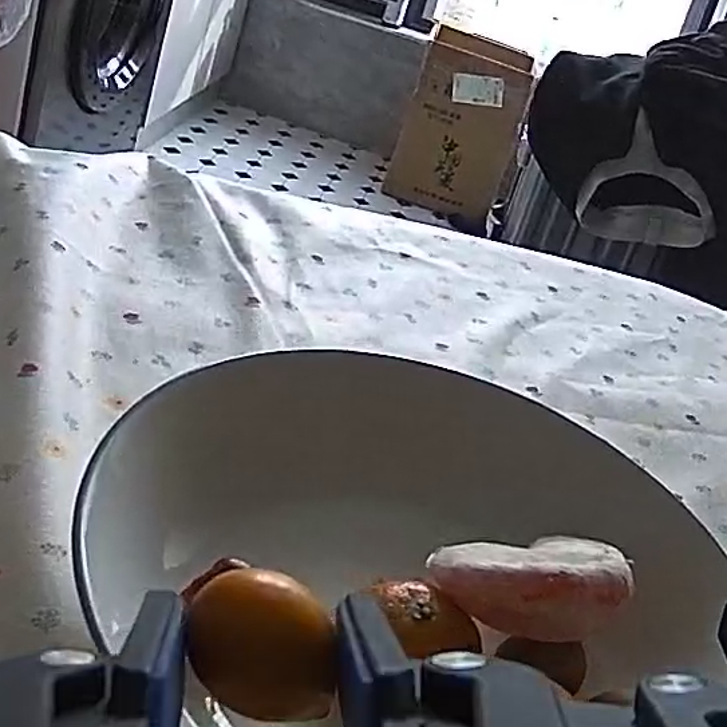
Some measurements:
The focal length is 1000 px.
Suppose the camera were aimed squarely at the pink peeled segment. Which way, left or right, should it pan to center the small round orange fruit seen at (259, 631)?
left
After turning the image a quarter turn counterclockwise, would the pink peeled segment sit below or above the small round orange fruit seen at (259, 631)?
above
